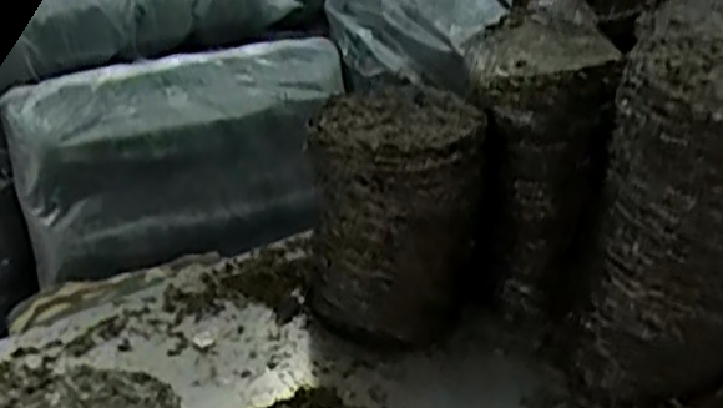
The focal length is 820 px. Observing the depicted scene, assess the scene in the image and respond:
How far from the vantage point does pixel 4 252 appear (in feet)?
5.66

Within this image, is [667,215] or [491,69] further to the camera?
[491,69]

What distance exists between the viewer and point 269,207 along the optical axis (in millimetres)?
1743

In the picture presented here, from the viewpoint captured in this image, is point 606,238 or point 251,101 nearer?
point 606,238

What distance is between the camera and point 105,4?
1.62 m

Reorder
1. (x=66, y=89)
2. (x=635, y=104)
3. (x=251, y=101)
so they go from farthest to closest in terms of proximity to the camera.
(x=251, y=101)
(x=66, y=89)
(x=635, y=104)

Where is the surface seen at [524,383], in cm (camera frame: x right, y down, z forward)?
(19.4, 21.4, 97.1)

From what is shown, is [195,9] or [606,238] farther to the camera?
[195,9]

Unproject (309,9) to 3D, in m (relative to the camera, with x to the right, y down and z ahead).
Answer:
(-0.122, -0.460, 1.932)

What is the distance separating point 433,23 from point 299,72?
12.01 inches

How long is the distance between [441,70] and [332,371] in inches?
37.06

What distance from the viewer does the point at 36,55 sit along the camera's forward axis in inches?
61.03

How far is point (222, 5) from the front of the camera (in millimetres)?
1784

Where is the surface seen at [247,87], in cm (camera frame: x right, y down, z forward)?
(-24.0, -24.4, 172.0)

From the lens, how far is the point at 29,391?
67.7cm

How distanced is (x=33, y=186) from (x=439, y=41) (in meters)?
0.87

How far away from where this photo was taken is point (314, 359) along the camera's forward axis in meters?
1.00

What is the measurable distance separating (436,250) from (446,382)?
16.3cm

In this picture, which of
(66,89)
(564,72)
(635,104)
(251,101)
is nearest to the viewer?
(635,104)

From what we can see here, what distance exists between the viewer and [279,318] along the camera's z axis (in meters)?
1.05

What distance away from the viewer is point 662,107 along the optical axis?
2.618 ft

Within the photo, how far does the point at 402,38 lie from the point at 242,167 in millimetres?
451

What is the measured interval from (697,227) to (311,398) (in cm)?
45.7
